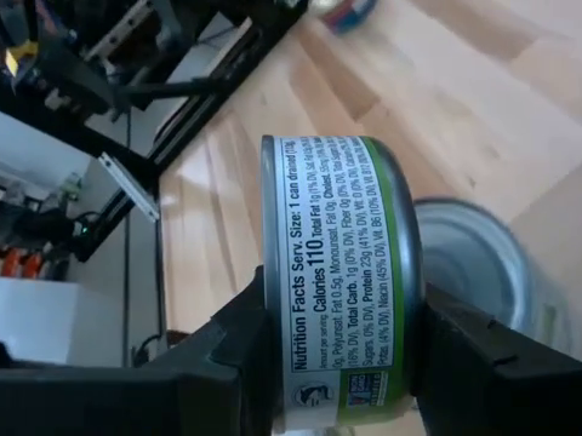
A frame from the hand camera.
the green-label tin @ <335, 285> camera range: 79 mm
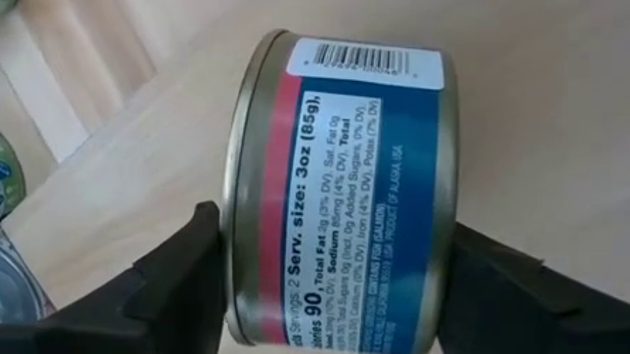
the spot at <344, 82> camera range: 91 mm
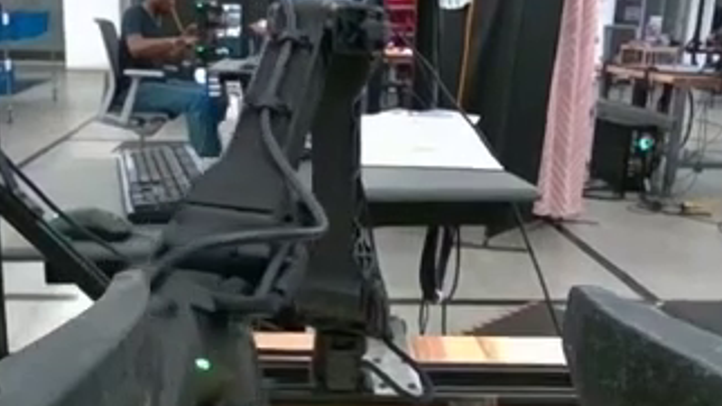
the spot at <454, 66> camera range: 3996 mm
